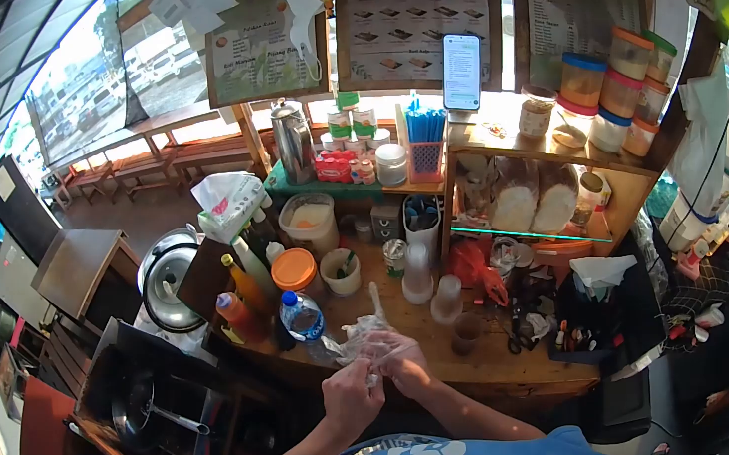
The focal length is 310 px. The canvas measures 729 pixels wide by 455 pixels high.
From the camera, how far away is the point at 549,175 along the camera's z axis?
1.961 ft

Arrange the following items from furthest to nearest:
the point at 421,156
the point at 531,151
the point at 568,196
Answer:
the point at 421,156 → the point at 568,196 → the point at 531,151

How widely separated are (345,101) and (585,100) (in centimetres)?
61.8

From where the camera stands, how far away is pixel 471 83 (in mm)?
545

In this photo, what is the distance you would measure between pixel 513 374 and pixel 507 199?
0.46m

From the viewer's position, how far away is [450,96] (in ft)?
1.86

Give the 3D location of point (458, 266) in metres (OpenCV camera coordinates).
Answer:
(0.265, 0.111, 0.837)

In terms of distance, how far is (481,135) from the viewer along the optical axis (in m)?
0.56

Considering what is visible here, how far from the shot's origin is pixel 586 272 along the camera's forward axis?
23.90 inches

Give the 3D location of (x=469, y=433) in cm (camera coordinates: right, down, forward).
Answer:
(15.9, 32.4, 37.9)

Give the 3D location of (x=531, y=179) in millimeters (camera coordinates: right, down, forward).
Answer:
(355, -107, 581)

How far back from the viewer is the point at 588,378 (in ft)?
1.95

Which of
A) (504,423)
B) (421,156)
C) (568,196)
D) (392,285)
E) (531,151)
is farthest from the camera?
(392,285)

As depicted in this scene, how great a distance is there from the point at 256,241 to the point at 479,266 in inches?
24.84

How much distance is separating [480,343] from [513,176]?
0.46 meters

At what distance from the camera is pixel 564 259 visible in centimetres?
70.4

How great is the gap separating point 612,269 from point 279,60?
3.177 ft

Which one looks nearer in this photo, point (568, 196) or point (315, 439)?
point (315, 439)

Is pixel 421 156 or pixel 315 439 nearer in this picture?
pixel 315 439

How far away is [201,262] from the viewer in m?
0.77

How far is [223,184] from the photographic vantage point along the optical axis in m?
0.73

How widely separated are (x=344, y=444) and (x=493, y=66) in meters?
0.74
